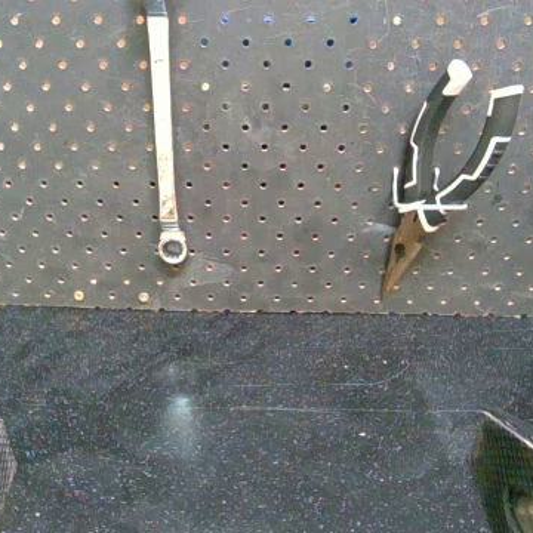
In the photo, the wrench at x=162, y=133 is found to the left of the gripper.
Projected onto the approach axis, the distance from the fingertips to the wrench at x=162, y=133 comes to 25 cm.
